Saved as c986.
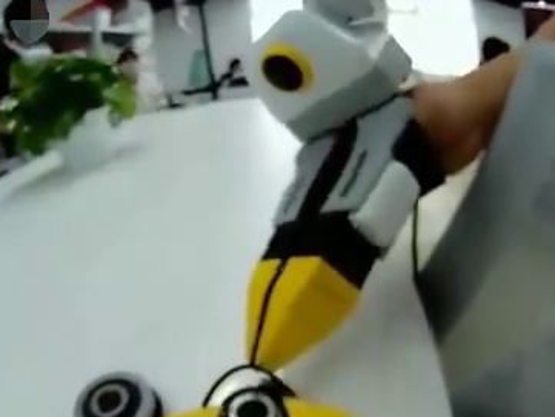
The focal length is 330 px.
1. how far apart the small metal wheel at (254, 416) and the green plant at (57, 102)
approximately 27.8 inches
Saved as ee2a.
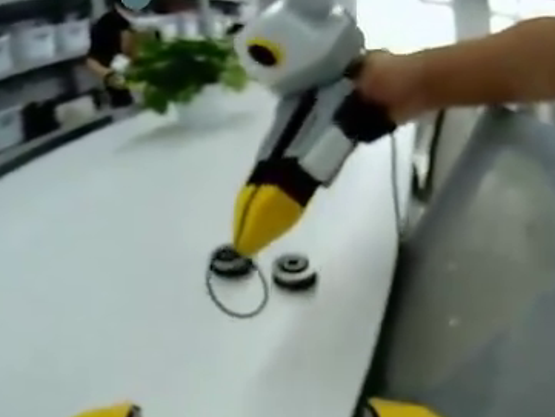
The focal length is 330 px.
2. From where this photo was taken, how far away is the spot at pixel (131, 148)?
approximately 32.4 inches
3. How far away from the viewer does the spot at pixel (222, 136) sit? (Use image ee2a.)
approximately 32.2 inches
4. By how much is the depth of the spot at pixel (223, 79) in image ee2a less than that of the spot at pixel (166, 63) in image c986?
146.6 inches
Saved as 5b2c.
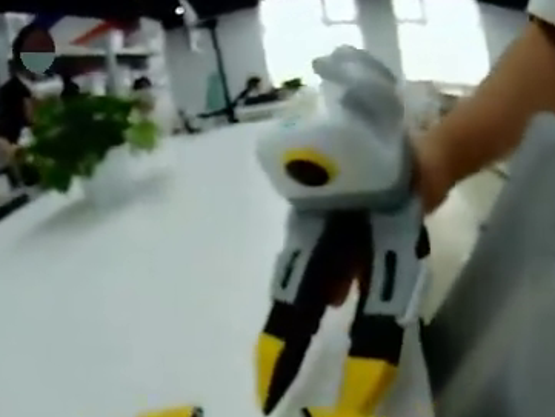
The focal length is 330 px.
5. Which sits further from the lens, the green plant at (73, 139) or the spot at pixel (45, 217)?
the spot at pixel (45, 217)
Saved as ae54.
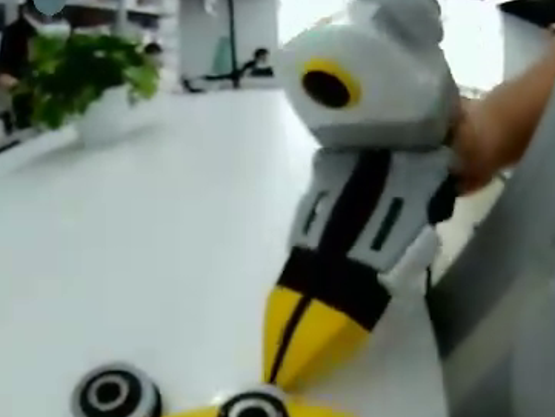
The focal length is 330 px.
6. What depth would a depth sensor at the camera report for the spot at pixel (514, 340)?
approximately 5.3 inches
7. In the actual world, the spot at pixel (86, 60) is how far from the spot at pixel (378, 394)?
approximately 28.7 inches
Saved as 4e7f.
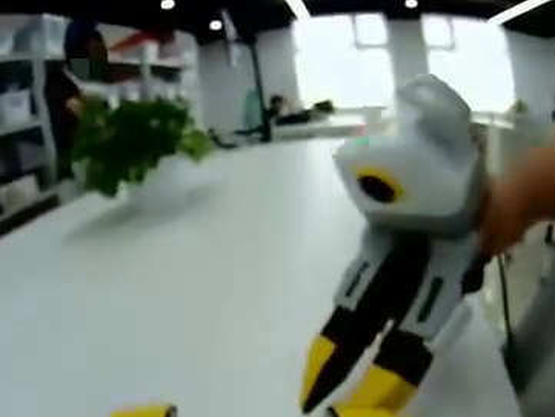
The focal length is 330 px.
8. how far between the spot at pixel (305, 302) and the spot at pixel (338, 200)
approximately 14.2 inches
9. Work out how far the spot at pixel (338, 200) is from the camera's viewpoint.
approximately 25.8 inches
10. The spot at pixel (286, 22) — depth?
approximately 185.7 inches
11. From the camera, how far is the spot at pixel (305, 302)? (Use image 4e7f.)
approximately 12.9 inches
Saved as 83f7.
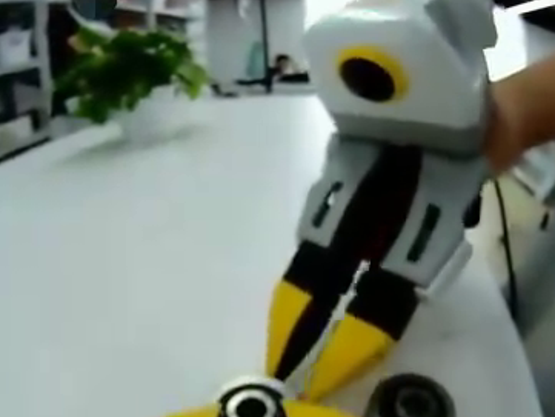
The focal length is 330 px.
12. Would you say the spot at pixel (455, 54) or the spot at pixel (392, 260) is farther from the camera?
the spot at pixel (392, 260)
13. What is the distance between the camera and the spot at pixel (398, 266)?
approximately 4.8 inches
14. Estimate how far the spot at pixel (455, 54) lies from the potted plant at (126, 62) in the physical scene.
approximately 25.9 inches
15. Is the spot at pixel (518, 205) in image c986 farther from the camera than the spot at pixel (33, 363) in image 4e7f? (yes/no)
no
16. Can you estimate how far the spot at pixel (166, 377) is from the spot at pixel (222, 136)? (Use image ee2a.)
approximately 26.9 inches
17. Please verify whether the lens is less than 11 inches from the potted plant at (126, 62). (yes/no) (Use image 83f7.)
no
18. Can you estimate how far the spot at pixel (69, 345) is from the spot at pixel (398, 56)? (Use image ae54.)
approximately 9.0 inches
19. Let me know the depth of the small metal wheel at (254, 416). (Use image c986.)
approximately 4.5 inches
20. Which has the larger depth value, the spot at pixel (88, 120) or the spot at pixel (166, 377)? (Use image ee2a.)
the spot at pixel (88, 120)
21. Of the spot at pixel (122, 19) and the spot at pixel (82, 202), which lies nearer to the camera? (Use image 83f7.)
the spot at pixel (82, 202)
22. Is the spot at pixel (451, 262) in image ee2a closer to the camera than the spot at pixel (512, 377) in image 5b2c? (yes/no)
no
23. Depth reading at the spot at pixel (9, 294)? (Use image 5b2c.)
approximately 14.2 inches
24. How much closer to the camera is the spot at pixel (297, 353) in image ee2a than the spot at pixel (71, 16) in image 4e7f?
91.1 inches
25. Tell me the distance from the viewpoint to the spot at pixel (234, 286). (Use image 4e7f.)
approximately 14.6 inches
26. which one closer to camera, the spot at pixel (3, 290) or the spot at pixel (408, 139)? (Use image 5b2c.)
the spot at pixel (408, 139)
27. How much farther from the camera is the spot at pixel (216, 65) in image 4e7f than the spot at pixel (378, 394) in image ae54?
186.9 inches
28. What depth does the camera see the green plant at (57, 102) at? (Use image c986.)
approximately 21.8 inches
